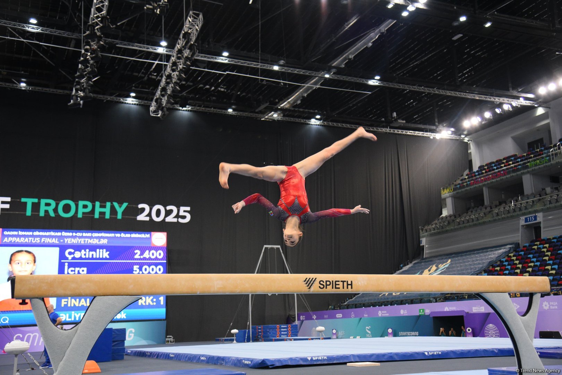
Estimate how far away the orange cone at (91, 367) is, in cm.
523.8
